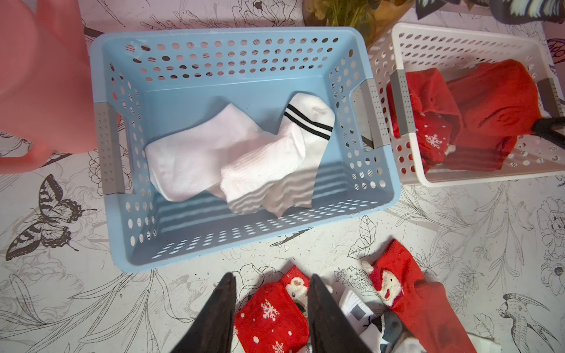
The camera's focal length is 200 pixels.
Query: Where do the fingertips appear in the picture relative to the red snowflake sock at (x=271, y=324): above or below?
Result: In the picture, the fingertips are above the red snowflake sock at (x=271, y=324).
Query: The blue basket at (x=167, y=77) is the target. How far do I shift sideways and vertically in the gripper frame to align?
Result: The sideways and vertical offset from the gripper's axis to the blue basket at (x=167, y=77) is 13.4 cm left and 7.5 cm up.
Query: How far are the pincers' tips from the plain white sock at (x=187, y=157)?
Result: About 20.1 cm from the plain white sock at (x=187, y=157).
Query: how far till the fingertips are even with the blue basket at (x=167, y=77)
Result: 21.5 cm.
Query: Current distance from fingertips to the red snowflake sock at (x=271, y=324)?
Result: About 18.3 cm straight-line.
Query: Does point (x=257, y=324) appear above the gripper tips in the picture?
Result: No.
